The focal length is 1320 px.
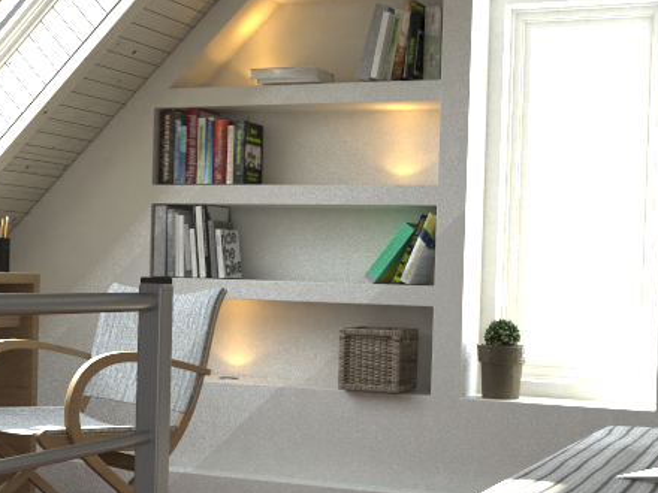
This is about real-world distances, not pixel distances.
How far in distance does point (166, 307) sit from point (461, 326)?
259 centimetres

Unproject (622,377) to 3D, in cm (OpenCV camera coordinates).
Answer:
(94, 42, 424)

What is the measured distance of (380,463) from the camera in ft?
13.9

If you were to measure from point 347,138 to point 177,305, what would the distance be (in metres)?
1.22

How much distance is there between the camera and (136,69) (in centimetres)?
449

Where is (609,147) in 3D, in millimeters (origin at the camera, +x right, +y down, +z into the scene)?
(917, -323, 4354)

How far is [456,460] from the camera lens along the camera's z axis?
4.14 meters

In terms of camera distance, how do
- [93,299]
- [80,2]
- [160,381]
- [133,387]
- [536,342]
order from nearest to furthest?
1. [93,299]
2. [160,381]
3. [133,387]
4. [80,2]
5. [536,342]

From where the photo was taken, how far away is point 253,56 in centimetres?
467

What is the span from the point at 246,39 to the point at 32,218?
3.31ft

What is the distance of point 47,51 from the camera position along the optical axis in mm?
4173

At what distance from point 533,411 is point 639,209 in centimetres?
78

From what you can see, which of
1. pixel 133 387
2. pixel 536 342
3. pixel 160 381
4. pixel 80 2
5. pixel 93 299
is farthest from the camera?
pixel 536 342

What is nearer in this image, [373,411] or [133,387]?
[133,387]

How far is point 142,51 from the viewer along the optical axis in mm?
4421

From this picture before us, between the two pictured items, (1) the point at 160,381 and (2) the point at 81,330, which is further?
(2) the point at 81,330

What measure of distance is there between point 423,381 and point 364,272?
0.42 m

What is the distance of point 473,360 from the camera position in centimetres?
427

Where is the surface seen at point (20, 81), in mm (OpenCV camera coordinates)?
(-990, -528, 4216)

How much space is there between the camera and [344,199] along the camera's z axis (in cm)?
431

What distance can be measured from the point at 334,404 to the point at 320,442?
0.45 ft

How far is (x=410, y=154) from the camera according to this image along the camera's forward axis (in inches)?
175
